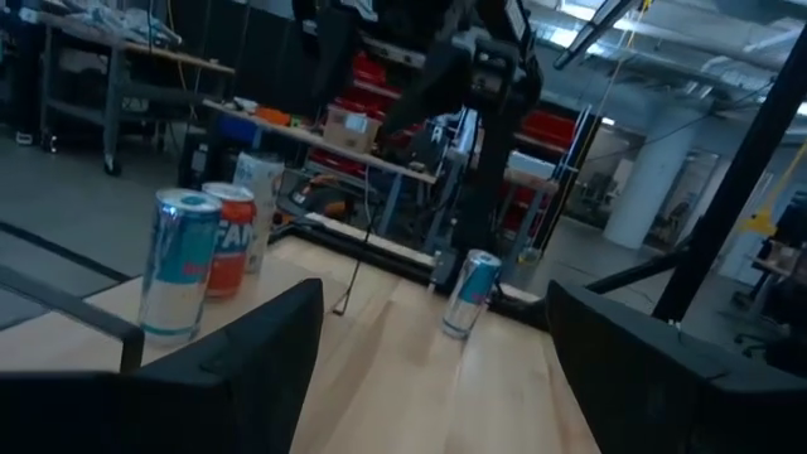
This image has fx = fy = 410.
If you covered the half of the photo that does show the white can @ (259, 168), which half would stay visible, right or left?
Right.

As the wrist camera sees it, which direction, left or right, brings the gripper toward contact with the white can @ (259, 168)?
Left.

To back off from the red can @ (233, 235), should the gripper head right or left in the camera's view?
Right.

